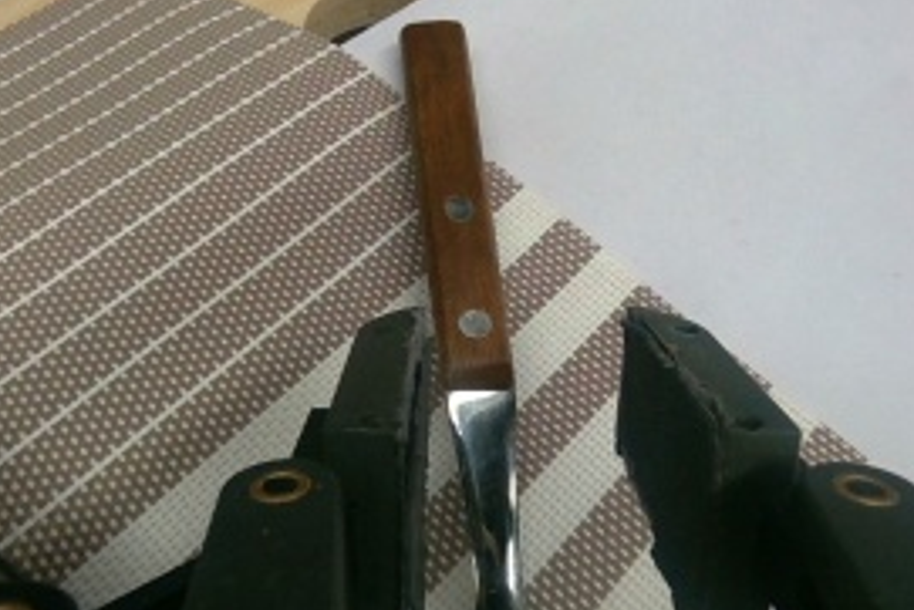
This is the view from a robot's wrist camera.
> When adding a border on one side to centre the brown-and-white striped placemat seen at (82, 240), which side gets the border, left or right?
Left.
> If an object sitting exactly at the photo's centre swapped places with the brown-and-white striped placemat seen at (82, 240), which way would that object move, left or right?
Left.
